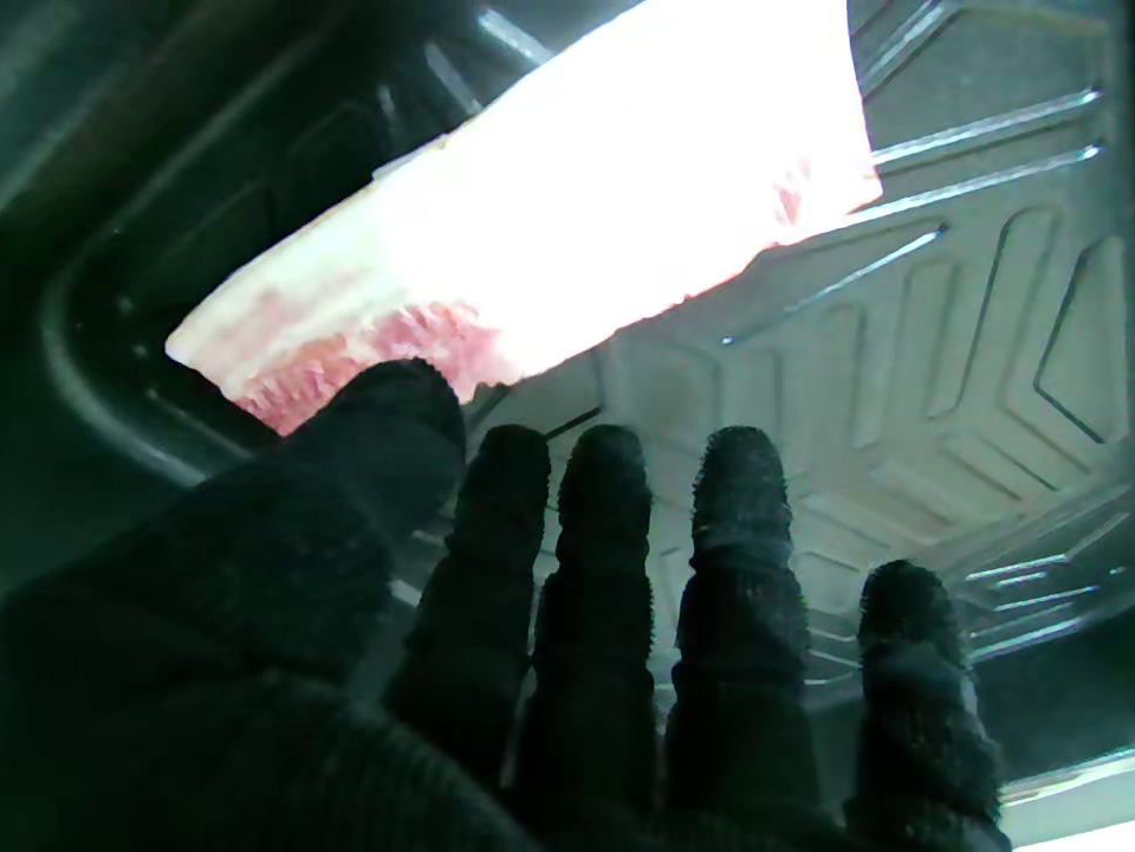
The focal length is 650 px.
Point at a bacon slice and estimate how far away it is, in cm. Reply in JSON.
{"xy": [668, 155], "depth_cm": 12.4}
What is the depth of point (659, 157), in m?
0.124
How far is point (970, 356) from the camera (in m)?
0.173
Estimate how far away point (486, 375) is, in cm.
15.0
